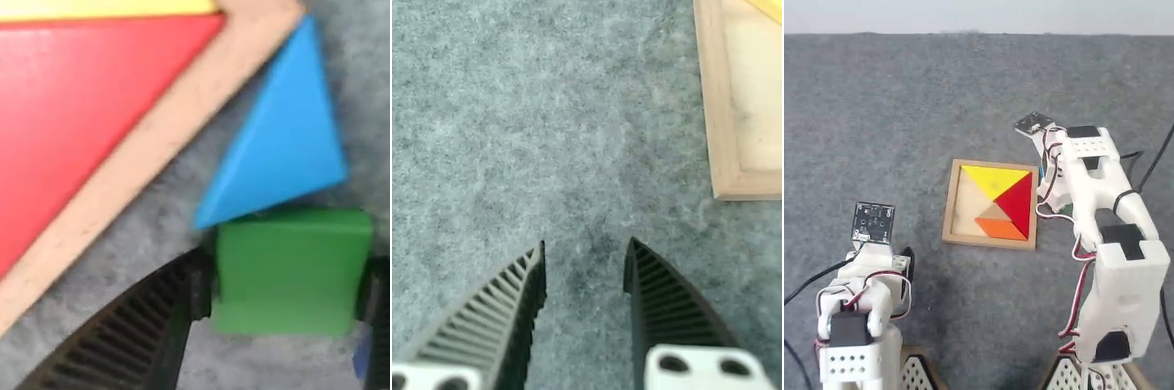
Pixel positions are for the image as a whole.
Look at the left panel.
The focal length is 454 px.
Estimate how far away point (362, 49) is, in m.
0.09
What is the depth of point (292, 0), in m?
0.08
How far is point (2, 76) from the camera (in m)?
0.09
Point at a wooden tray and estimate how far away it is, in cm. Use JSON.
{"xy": [157, 151], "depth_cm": 9.2}
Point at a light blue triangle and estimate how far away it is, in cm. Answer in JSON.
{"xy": [282, 142], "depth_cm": 9.0}
